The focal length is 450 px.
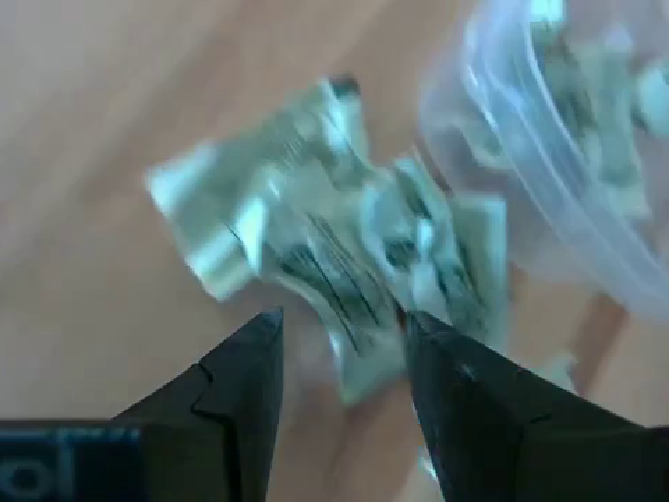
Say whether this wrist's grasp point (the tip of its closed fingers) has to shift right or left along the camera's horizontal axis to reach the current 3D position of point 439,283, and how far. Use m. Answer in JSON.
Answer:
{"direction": "right", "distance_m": 0.020}

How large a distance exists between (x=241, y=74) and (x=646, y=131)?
144 mm

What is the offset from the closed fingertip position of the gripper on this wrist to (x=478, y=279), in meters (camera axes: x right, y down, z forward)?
(0.031, -0.013, 0.002)

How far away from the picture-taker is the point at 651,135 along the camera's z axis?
17.1 cm

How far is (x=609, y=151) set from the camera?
14.9 centimetres

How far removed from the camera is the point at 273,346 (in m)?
0.086

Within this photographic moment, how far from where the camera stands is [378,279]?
10.4 cm

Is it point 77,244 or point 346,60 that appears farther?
point 346,60

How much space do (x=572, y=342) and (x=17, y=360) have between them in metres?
0.156

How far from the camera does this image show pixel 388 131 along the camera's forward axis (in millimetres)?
129

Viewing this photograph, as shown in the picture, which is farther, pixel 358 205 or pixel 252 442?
pixel 358 205

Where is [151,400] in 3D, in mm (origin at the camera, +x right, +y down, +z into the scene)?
(-26, 21, 62)

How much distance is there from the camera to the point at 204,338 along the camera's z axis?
0.106m

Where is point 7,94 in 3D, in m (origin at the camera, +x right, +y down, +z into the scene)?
(-0.071, -0.034, 0.094)

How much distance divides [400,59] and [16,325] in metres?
0.120

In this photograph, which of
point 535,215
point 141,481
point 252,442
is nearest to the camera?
point 141,481

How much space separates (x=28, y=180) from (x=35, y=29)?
0.112ft

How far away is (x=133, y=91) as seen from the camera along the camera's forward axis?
10.4 cm

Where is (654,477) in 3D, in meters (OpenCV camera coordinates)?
(0.029, 0.020, 0.041)

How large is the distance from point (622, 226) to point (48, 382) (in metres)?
0.175

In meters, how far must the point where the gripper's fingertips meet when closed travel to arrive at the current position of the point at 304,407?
0.023

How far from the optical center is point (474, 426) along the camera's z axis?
73mm

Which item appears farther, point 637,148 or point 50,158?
point 637,148

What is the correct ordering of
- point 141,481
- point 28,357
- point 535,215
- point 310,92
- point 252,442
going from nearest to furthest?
point 141,481 < point 252,442 < point 28,357 < point 310,92 < point 535,215

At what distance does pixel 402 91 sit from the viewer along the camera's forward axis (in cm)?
13.2

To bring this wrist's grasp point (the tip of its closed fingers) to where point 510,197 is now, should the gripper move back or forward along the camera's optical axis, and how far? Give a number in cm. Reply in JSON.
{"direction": "forward", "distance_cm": 3.3}
